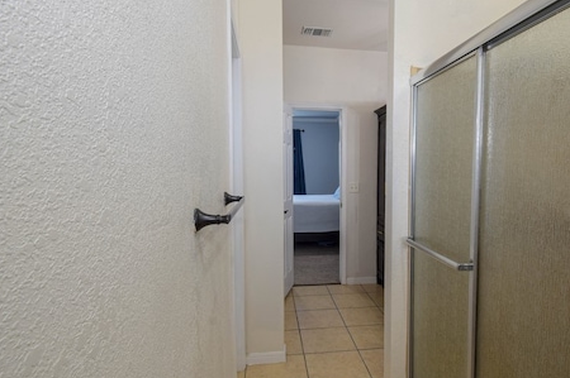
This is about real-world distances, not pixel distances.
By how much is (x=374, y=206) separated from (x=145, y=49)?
12.2 feet

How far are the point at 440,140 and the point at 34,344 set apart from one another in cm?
166

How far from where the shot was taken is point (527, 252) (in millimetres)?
1068

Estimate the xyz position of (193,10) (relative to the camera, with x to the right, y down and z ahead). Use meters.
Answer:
(-0.21, -0.42, 0.90)

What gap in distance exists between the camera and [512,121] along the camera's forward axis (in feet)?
3.75

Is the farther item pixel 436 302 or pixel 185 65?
pixel 436 302

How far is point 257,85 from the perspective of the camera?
248 centimetres

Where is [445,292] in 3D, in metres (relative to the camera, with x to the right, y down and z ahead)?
(0.73, 0.47, 1.55)

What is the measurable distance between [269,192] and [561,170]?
6.03ft

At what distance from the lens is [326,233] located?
5650 mm

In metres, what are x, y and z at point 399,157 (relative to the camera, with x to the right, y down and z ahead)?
(0.63, -0.17, 1.91)

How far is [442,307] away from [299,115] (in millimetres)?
6357

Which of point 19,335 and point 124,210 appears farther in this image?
point 124,210

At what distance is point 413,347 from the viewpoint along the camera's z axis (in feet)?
6.25

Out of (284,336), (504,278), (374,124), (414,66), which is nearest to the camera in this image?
(504,278)

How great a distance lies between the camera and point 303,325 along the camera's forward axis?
3053 millimetres

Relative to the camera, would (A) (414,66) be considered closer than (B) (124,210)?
No

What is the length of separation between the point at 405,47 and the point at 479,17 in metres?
0.48

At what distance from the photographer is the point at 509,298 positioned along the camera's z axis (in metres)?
1.15

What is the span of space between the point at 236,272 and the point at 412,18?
6.03 ft

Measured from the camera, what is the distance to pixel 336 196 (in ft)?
20.7

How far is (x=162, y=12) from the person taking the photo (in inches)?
26.2

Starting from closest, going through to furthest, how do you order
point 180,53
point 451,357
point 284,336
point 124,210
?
1. point 124,210
2. point 180,53
3. point 451,357
4. point 284,336
